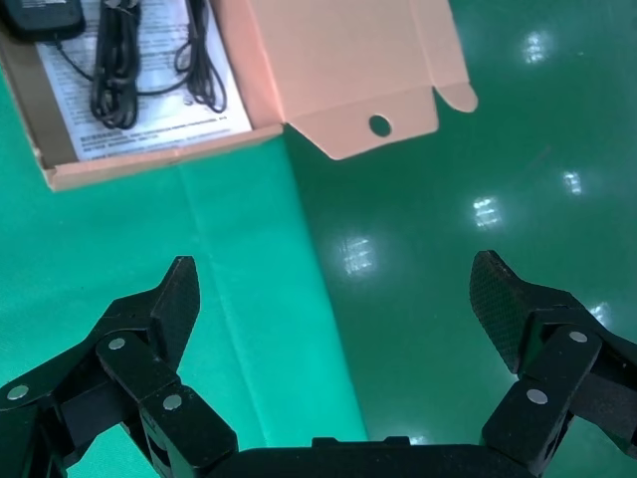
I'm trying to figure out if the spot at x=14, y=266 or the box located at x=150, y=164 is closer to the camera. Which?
the spot at x=14, y=266
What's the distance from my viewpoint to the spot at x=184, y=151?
345 mm
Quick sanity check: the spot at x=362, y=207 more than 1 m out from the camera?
no
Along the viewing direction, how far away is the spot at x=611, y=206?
721 mm
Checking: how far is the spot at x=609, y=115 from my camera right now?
762 mm
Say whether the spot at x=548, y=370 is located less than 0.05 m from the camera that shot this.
no
